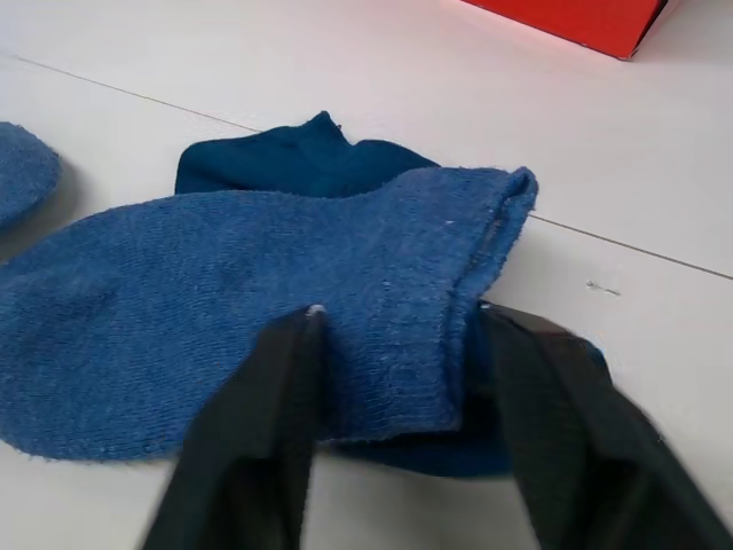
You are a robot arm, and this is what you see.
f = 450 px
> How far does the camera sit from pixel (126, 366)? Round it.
11 cm
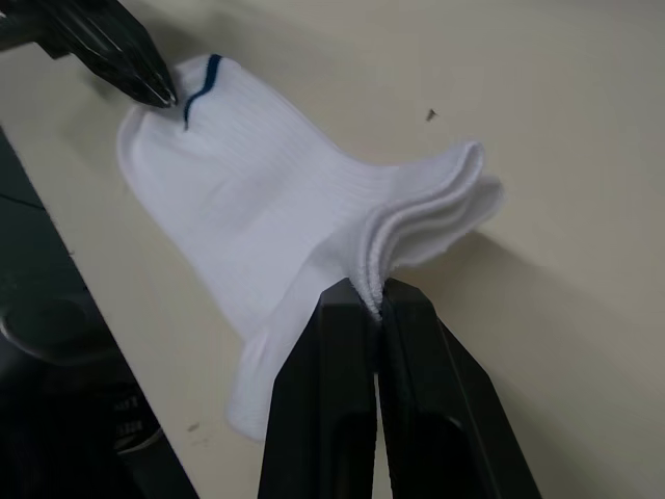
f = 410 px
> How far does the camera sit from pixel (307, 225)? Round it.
16 cm
